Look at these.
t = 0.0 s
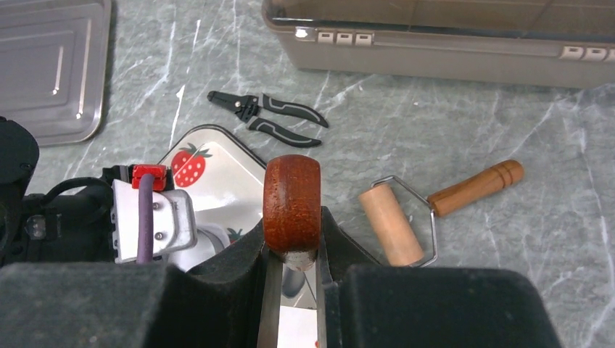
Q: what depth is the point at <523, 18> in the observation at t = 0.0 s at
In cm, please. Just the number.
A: 29.0
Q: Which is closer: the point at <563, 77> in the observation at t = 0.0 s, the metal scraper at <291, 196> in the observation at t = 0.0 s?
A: metal scraper at <291, 196> in the observation at t = 0.0 s
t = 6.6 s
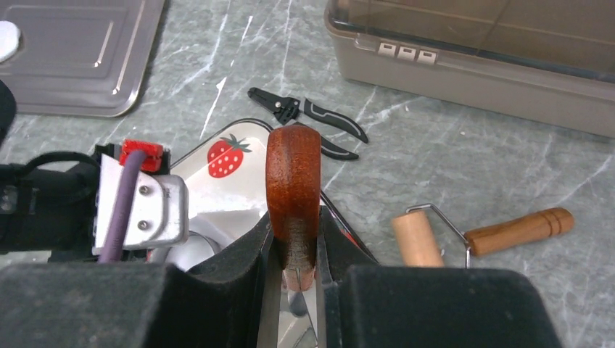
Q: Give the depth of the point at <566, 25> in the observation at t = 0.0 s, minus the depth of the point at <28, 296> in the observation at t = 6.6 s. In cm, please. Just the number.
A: 25.9
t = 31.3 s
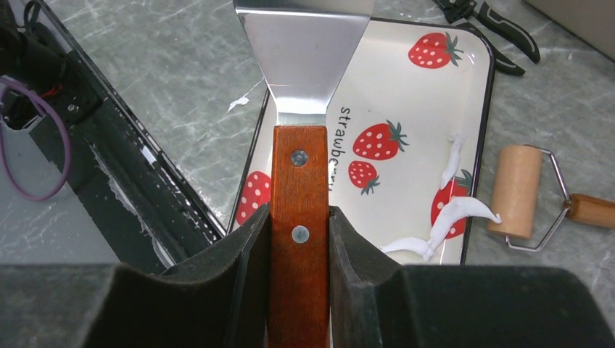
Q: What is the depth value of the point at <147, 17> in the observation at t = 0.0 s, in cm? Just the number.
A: 49.6
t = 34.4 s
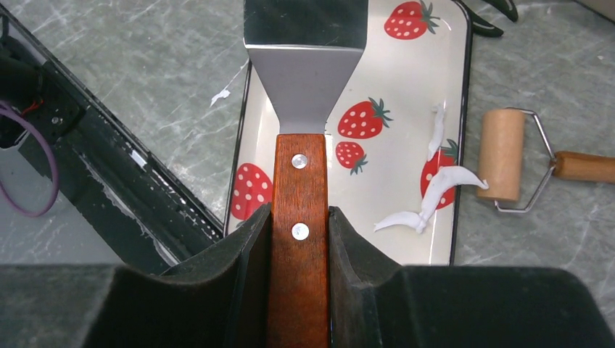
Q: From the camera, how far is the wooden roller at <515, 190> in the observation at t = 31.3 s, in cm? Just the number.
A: 31.7
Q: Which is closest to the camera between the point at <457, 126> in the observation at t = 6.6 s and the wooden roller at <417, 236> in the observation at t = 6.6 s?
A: wooden roller at <417, 236> in the observation at t = 6.6 s
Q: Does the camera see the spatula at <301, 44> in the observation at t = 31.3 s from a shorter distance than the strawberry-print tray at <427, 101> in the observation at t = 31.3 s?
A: yes
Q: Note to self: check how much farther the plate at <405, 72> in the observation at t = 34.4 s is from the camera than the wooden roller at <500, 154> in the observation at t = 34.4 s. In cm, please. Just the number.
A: 6.2
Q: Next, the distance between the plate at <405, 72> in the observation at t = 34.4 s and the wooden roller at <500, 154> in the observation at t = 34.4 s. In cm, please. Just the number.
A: 14.3
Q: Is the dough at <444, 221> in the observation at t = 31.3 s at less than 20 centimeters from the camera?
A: no
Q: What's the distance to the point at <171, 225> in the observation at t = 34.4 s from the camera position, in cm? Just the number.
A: 41.5
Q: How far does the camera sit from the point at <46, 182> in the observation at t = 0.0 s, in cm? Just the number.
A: 45.3
